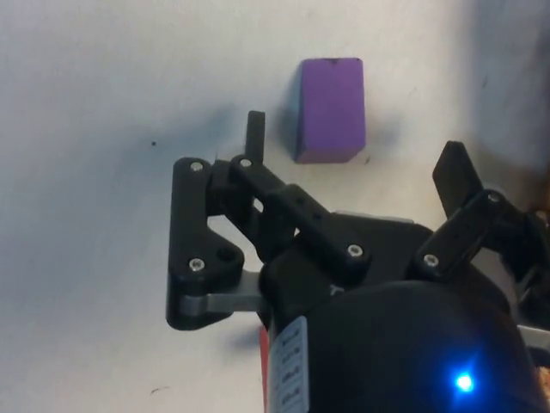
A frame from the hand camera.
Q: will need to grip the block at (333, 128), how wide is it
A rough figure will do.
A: 3 cm
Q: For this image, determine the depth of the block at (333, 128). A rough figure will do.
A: 25 cm
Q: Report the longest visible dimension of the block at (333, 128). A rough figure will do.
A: 5 cm
